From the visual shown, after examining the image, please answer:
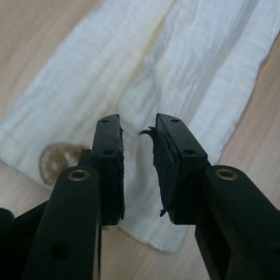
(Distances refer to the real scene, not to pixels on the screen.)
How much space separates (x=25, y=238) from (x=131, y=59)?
142mm

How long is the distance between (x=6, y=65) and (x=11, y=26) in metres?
0.037

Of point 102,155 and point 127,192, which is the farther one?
point 127,192

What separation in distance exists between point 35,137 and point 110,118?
4.3 centimetres

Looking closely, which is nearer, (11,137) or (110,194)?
(110,194)

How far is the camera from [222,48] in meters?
0.190

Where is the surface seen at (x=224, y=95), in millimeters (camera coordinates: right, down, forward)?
(57, -31, 178)

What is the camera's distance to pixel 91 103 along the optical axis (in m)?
0.141

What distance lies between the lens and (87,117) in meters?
0.135

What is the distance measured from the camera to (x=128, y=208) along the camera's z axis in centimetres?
14.6

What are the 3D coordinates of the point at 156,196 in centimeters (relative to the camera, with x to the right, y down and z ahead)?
(1.0, 3.3, 15.0)

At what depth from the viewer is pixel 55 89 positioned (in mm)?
136

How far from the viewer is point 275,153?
166 millimetres

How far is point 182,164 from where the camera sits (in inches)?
3.20

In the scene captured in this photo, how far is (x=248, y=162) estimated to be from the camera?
0.163 metres

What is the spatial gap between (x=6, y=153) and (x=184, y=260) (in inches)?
4.63
